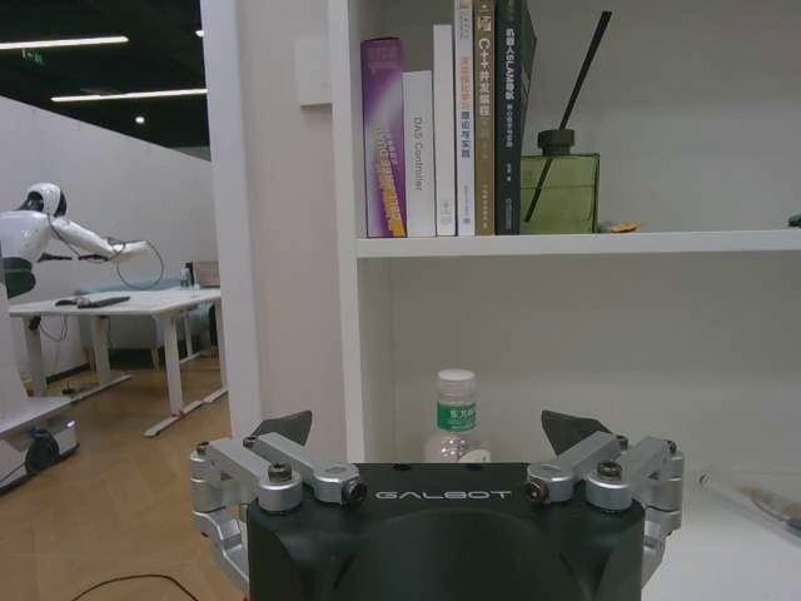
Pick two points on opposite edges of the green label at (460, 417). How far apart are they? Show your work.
Real size ≈ 3.7 cm
Edges: (438, 417), (474, 417)
Size in the image = 474 − 438 = 36 px
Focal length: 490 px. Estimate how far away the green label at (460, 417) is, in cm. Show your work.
Depth = focal length × real size ÷ size in the image = 490 × 3.7 ÷ 36 = 50.4 cm
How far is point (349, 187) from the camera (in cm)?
46.4
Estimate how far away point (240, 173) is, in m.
0.715
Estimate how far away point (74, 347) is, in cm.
404.1
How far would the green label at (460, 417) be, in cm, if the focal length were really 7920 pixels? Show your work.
Depth = focal length × real size ÷ size in the image = 7920 × 3.7 ÷ 36 = 814.0 cm
